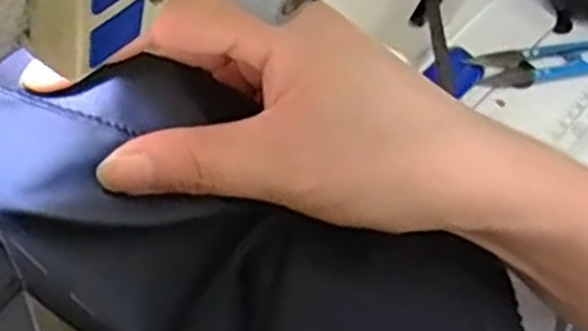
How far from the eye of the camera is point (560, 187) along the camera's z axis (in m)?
0.263

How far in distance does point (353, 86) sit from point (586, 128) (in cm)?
32.8

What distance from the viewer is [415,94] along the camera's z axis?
0.799 ft

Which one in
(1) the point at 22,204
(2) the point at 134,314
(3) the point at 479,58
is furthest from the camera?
(3) the point at 479,58

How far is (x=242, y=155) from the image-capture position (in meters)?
0.237

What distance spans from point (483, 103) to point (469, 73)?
0.072 ft

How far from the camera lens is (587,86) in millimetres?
530

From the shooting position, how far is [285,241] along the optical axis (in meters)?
0.262

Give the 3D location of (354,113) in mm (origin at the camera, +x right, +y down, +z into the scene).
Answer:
(18, -15, 235)

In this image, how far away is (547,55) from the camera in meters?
0.538

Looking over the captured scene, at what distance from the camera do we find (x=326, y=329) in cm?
27.2

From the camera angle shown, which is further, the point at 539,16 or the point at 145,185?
the point at 539,16

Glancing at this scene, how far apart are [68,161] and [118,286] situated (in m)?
0.044

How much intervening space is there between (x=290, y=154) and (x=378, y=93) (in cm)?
3.2

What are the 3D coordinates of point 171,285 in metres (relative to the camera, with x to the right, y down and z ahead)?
(-0.040, 0.038, 0.257)

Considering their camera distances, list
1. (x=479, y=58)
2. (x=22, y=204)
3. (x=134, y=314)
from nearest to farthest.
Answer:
(x=22, y=204) → (x=134, y=314) → (x=479, y=58)

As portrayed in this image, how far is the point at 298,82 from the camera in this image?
232mm

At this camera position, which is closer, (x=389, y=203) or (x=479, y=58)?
(x=389, y=203)

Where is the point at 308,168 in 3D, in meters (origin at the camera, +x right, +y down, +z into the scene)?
(0.004, 0.001, 0.236)

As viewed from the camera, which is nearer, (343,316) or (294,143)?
(294,143)

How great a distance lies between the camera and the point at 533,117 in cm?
51.2

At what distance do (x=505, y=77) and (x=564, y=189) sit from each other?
0.272 meters

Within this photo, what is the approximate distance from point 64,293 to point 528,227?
0.477 feet
